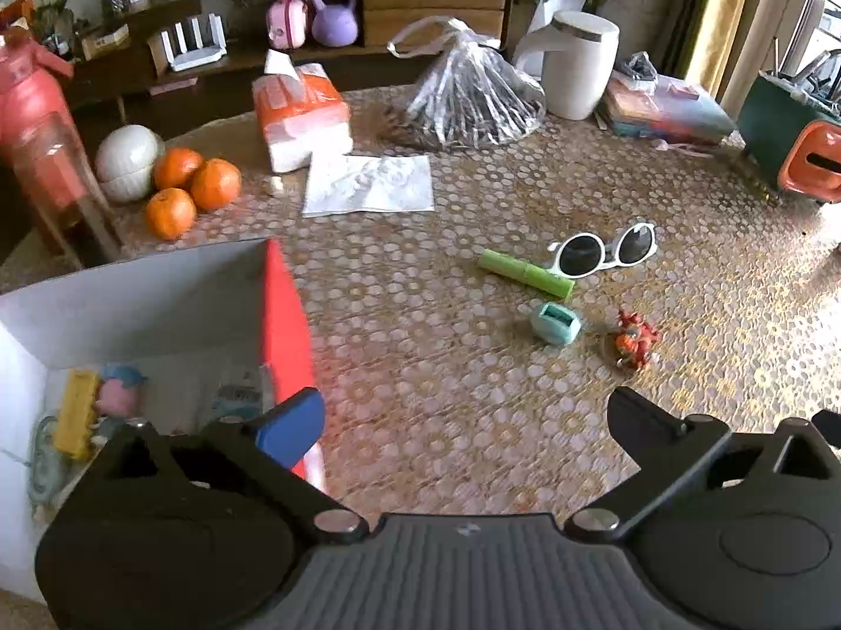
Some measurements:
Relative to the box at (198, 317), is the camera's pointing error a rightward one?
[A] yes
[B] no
A
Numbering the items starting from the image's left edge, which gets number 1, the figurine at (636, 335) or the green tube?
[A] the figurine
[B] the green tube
B
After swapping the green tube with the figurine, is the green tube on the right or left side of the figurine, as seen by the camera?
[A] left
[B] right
B
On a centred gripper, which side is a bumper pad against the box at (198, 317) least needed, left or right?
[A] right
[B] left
A
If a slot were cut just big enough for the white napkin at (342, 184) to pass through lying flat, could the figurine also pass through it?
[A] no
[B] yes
B
